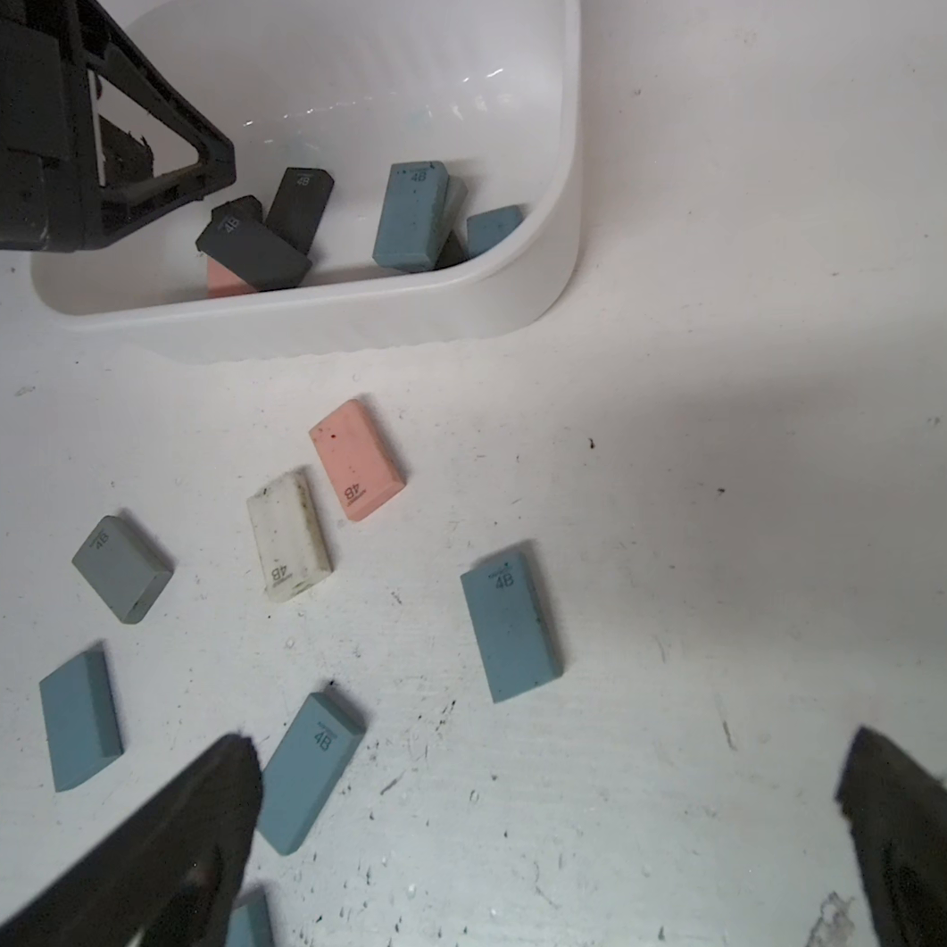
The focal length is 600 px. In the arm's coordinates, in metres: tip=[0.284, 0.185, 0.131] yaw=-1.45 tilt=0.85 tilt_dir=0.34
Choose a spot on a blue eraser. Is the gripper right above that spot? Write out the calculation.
Blue eraser: pixel (314, 753)
Where the gripper would land: (636, 713)
Gap right in the picture ~ -0.118 m
Gap up in the picture ~ -0.015 m
Picture right, in the arm's axes = (cos(yaw), sin(yaw)) = (cos(-1.45), sin(-1.45)) = (0.121, -0.993)
Picture up, in the arm's axes = (-sin(yaw), cos(yaw)) = (0.993, 0.121)
Move = gap right * picture right + gap up * picture up = -0.118 * (0.121, -0.993) + (-0.015) * (0.993, 0.121) = (-0.029, 0.115) m
Goal = tip + move = (0.284, 0.185) + (-0.029, 0.115) = (0.255, 0.300) m
Distance to move = sqrt((-0.029)**2 + 0.115**2) = 0.119 m
Lined up (within 0.02 m)? 0.119 >= 0.02, so no
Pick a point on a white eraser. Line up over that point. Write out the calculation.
White eraser: pixel (285, 515)
Where the gripper would land: (636, 713)
Gap right in the picture ~ -0.144 m
Gap up in the picture ~ 0.069 m
Picture right, in the arm's axes = (cos(yaw), sin(yaw)) = (cos(-1.45), sin(-1.45)) = (0.121, -0.993)
Picture up, in the arm's axes = (-sin(yaw), cos(yaw)) = (0.993, 0.121)
Move = gap right * picture right + gap up * picture up = -0.144 * (0.121, -0.993) + 0.069 * (0.993, 0.121) = (0.051, 0.151) m
Goal = tip + move = (0.284, 0.185) + (0.051, 0.151) = (0.335, 0.336) m
Distance to move = sqrt(0.051**2 + 0.151**2) = 0.159 m
Already lined up (within 0.02 m)? 0.159 >= 0.02, so no
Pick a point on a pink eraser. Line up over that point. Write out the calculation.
Pink eraser: pixel (356, 460)
Where the gripper would land: (636, 713)
Gap right in the picture ~ -0.112 m
Gap up in the picture ~ 0.089 m
Picture right, in the arm's axes = (cos(yaw), sin(yaw)) = (cos(-1.45), sin(-1.45)) = (0.121, -0.993)
Picture up, in the arm's axes = (-sin(yaw), cos(yaw)) = (0.993, 0.121)
Move = gap right * picture right + gap up * picture up = -0.112 * (0.121, -0.993) + 0.089 * (0.993, 0.121) = (0.075, 0.122) m
Goal = tip + move = (0.284, 0.185) + (0.075, 0.122) = (0.359, 0.307) m
Distance to move = sqrt(0.075**2 + 0.122**2) = 0.143 m
Already lined up (within 0.02 m)? 0.143 >= 0.02, so no
